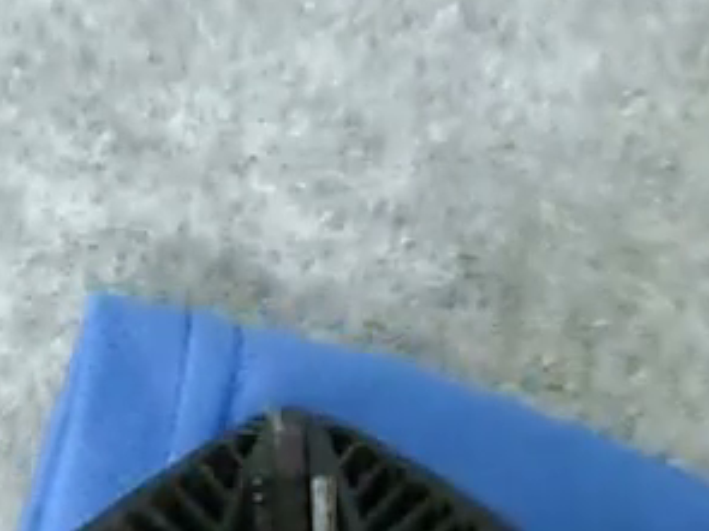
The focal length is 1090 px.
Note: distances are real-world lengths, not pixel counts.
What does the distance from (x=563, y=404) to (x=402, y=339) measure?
0.026 metres

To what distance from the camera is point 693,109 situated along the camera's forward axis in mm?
158

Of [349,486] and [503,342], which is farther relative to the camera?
[503,342]

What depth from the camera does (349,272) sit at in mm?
158

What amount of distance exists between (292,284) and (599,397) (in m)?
0.049

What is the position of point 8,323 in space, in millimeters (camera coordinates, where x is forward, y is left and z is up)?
(155, 49, -8)

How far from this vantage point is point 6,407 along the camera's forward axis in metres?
0.156

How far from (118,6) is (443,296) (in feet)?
0.202

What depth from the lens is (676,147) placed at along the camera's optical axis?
0.519 ft

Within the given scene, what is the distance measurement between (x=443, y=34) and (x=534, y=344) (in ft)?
0.154

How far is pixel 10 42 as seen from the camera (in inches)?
5.92

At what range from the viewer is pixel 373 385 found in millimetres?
147

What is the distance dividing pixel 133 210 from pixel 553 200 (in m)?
0.060

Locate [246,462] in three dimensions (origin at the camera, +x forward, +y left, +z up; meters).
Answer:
(0.121, 0.012, -0.022)

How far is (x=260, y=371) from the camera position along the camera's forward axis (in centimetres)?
14.6

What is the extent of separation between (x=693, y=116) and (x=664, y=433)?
0.047 meters

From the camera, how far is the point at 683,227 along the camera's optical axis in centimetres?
16.0

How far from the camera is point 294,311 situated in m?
0.158

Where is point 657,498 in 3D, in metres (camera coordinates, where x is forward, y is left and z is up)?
(0.148, -0.041, -0.031)
